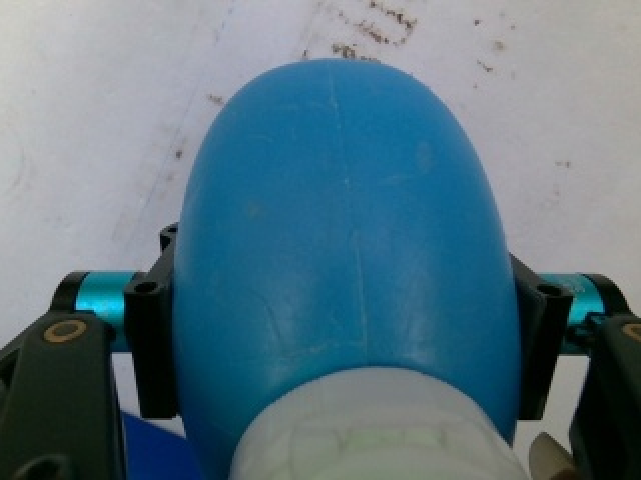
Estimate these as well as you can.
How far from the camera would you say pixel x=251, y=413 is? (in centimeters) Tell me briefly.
The camera sees pixel x=251, y=413 at a depth of 6.5 centimeters.
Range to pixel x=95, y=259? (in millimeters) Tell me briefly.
The estimated depth of pixel x=95, y=259 from the camera is 223 millimeters.
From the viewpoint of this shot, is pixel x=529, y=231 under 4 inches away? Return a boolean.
False
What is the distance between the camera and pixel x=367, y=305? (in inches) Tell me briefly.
The depth of pixel x=367, y=305 is 2.6 inches.
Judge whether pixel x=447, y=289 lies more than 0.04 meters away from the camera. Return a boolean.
True
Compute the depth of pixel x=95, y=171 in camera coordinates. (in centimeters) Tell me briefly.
Pixel x=95, y=171 lies at roughly 20.9 centimeters from the camera.
